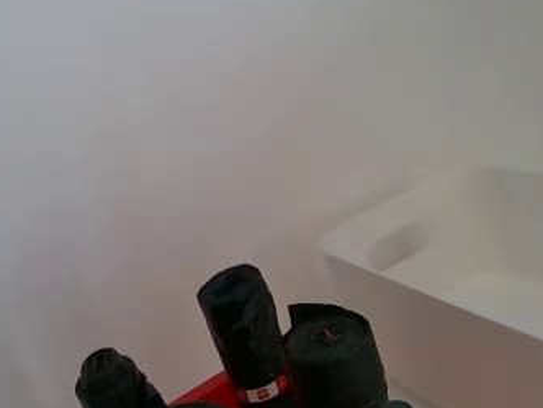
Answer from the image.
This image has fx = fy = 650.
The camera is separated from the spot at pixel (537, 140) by 30 inches.
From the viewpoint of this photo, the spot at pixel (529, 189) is 22 inches away.
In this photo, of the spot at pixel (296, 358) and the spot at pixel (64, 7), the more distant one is the spot at pixel (64, 7).
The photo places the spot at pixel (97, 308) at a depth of 20 inches.
